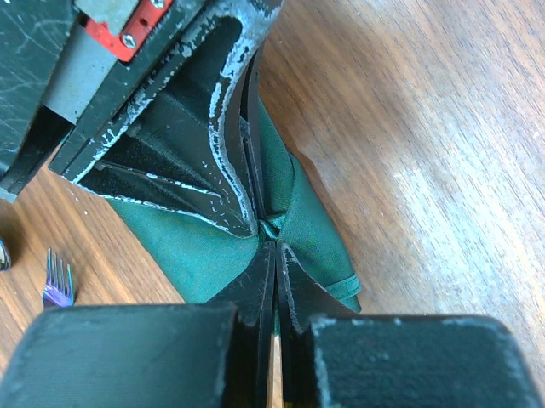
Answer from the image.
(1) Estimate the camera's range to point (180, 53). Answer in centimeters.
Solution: Somewhere near 6.3 centimeters.
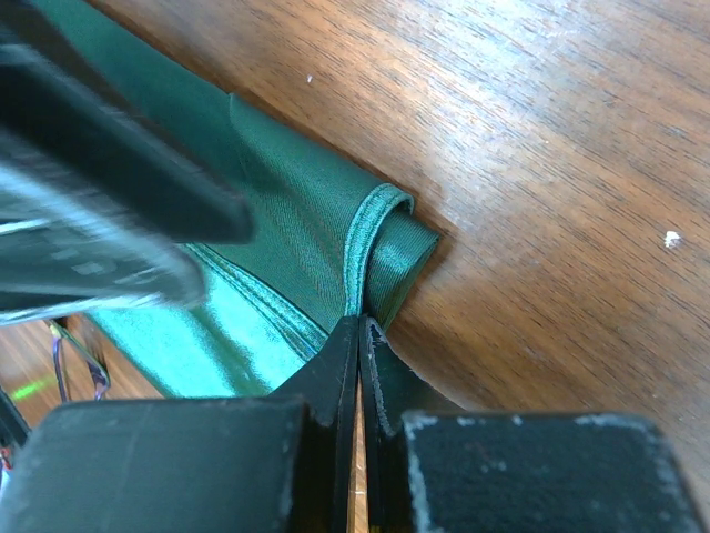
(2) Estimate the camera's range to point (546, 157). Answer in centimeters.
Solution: Somewhere near 10.9 centimeters.
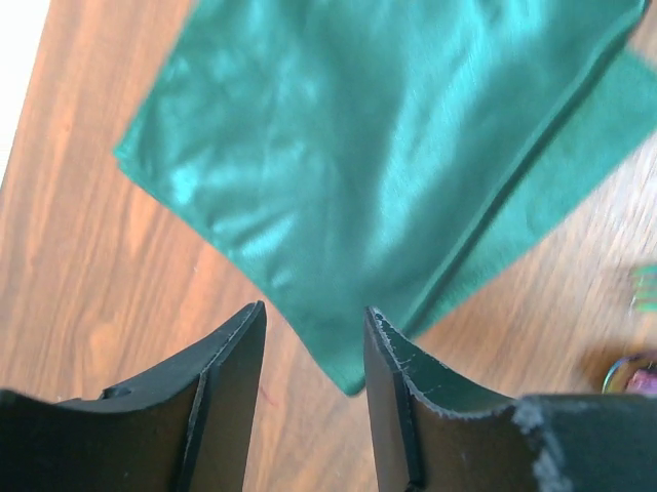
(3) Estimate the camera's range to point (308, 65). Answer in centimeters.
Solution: Somewhere near 25.1 centimeters.
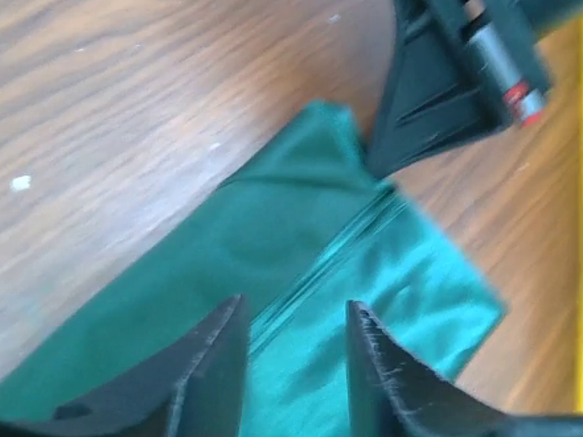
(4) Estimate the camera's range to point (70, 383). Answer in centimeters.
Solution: Somewhere near 22.4 centimeters.
